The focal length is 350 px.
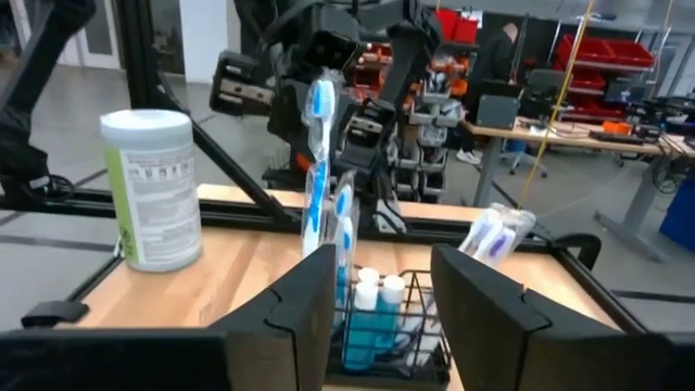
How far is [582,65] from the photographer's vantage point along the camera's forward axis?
4278 mm

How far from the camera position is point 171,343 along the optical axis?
3.4 cm

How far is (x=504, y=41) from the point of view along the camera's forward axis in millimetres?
4326

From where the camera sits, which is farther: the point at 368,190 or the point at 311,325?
the point at 368,190

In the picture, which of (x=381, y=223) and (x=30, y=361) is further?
(x=381, y=223)

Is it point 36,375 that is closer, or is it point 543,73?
point 36,375

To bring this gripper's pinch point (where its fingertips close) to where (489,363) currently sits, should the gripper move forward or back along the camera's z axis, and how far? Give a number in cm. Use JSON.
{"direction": "back", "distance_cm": 3.9}

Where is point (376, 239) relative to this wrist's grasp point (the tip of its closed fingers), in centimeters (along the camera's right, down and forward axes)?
(3.8, 5.8, 52.5)

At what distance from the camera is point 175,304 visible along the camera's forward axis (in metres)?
0.44

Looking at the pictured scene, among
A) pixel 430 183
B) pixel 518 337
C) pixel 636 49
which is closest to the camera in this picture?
pixel 518 337

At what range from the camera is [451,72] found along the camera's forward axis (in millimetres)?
2033

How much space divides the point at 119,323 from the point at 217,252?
171 mm

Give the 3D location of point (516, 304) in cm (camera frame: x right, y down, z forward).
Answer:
(3.2, 2.0, 6.6)

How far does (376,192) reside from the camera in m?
0.61

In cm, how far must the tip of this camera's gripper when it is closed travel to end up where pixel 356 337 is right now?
26.1

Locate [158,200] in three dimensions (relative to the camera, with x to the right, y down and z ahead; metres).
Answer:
(-0.249, 0.004, 0.452)

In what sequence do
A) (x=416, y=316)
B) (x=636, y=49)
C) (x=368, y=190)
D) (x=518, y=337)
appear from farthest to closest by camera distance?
(x=636, y=49)
(x=368, y=190)
(x=416, y=316)
(x=518, y=337)

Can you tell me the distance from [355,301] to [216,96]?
0.771 feet

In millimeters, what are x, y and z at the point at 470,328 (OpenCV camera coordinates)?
(27, 29, 78)

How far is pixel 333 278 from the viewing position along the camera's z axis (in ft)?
0.30

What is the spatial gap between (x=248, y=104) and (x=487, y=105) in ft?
6.55

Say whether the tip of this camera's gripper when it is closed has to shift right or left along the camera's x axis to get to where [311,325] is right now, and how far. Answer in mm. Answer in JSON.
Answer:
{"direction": "left", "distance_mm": 18}

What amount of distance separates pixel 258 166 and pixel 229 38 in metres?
2.62

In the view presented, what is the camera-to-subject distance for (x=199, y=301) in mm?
450

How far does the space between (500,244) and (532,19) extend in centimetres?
505.0

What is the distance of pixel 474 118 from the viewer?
211.1 centimetres

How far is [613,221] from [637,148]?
90.1 centimetres
